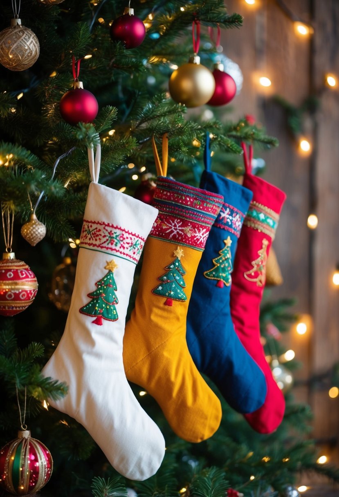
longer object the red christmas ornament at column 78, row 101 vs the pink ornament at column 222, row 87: the red christmas ornament
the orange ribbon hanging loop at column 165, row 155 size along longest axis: 64 mm
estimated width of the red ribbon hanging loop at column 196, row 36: 14 mm
